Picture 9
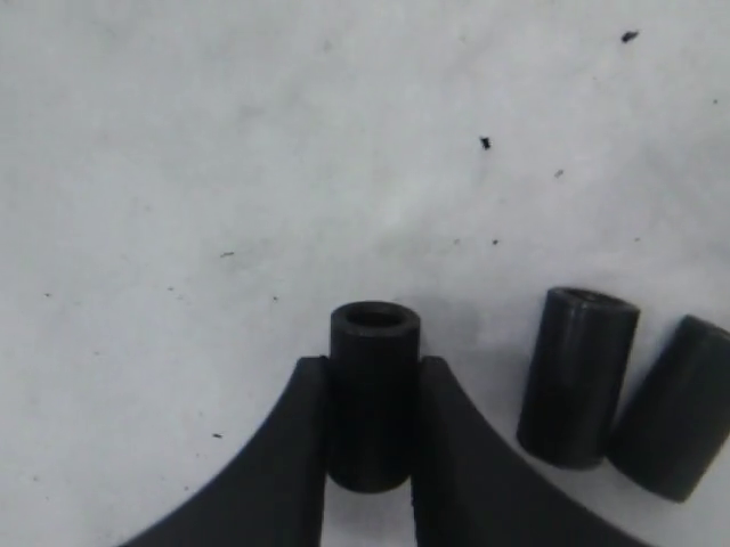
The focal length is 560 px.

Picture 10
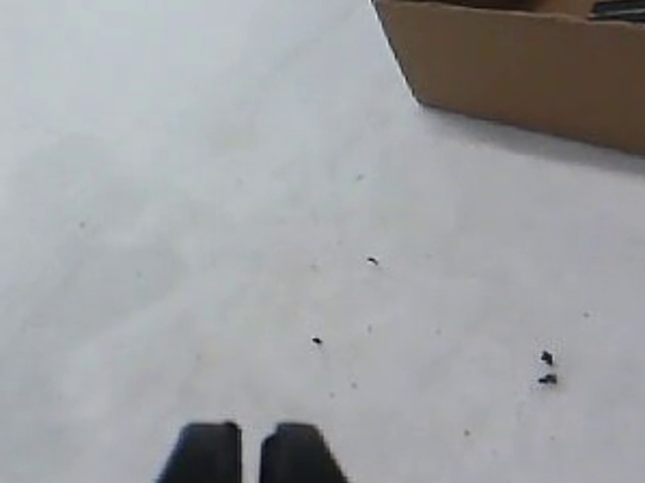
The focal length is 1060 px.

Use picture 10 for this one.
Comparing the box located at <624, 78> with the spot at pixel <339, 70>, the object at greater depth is the spot at pixel <339, 70>.
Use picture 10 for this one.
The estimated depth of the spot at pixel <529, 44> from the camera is 0.331 meters.
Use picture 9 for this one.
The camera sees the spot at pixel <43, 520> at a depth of 0.162 meters.
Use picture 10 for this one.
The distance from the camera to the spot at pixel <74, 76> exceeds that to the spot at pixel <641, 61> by 0.187 meters.
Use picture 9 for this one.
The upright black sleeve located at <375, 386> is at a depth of 0.103 meters.
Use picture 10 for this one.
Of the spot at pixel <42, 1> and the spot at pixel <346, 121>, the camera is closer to the spot at pixel <346, 121>.
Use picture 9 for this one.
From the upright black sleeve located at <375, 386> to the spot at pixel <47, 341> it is 0.103 meters.
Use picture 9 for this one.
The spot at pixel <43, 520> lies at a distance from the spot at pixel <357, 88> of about 0.151 meters.
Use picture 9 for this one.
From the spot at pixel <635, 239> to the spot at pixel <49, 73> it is 0.146 meters.
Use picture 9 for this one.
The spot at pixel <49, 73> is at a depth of 0.141 meters.
